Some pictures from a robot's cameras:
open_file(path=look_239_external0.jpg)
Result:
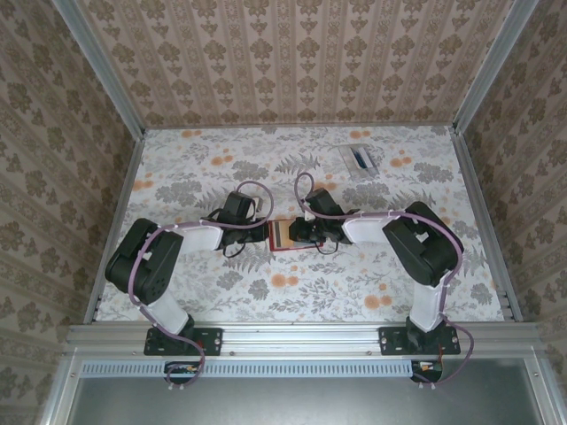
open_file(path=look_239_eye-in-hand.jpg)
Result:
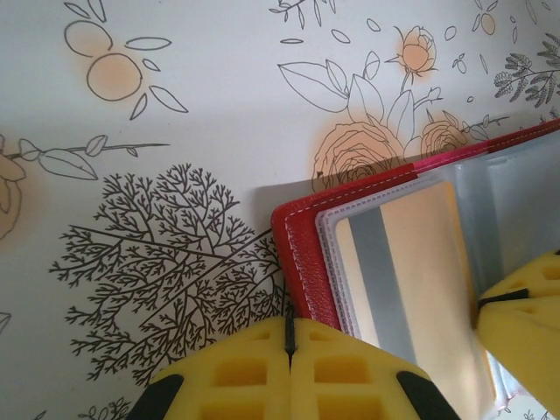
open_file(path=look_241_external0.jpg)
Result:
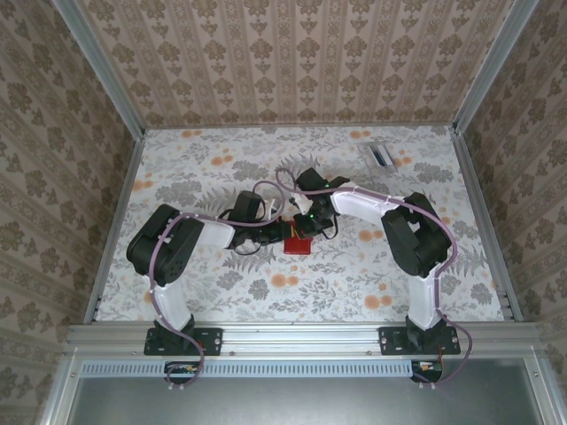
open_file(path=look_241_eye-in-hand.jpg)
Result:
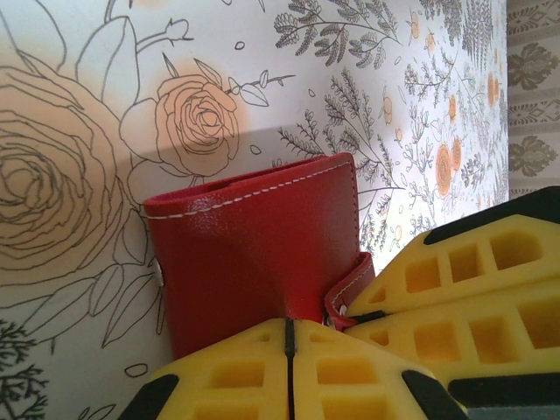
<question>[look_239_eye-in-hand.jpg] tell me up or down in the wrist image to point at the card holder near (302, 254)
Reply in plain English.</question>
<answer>Up, in the camera frame.</answer>
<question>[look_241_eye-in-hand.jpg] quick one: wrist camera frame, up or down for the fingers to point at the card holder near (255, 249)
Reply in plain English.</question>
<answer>Needs to go up.</answer>
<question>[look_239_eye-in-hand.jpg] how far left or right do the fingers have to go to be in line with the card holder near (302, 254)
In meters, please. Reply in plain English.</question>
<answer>Just about 0.003 meters to the right.</answer>
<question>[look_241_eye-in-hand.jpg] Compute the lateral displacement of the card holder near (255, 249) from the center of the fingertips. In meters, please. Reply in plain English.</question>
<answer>For the card holder near (255, 249): 0.009 meters to the left.</answer>
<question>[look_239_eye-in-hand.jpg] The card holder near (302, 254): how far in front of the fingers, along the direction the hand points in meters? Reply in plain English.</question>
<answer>Roughly 0.008 meters ahead of the tips.</answer>
